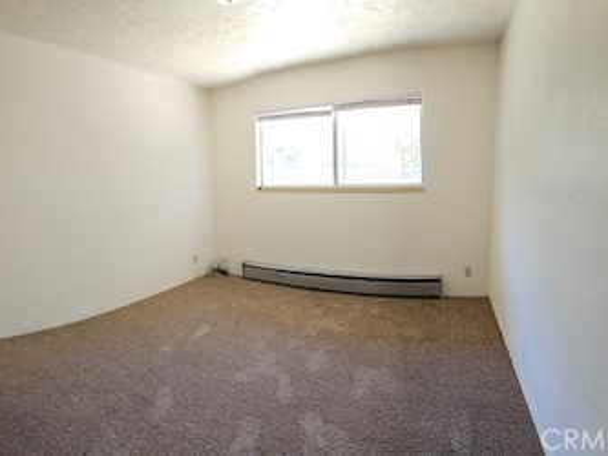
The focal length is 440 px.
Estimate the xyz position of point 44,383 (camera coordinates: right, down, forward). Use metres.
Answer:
(-1.40, 0.84, 2.16)

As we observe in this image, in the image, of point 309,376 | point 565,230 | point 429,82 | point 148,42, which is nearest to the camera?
point 565,230

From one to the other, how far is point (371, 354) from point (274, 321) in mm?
812

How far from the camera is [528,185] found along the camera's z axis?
7.86ft

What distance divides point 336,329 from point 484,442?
1333 mm

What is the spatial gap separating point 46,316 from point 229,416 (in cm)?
183

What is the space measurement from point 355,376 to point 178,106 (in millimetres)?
2962

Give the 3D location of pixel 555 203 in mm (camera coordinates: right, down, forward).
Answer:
(902, -91, 1874)

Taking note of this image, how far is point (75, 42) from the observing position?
9.32ft

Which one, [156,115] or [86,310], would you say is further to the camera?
[156,115]

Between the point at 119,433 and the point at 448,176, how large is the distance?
312 cm

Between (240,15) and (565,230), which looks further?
(240,15)

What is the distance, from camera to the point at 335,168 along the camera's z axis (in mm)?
4224

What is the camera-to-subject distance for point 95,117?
322 cm

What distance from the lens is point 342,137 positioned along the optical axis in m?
4.15

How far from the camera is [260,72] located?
4.09m

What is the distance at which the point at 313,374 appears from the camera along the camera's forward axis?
2451 mm

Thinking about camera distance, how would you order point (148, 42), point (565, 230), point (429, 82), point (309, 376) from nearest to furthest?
point (565, 230) < point (309, 376) < point (148, 42) < point (429, 82)

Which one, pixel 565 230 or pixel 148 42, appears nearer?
pixel 565 230

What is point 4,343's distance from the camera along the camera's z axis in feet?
8.61

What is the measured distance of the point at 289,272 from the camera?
431 centimetres

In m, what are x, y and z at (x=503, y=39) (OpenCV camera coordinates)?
(1.36, -1.35, 3.52)

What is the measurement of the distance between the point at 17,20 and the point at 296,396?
2684 mm
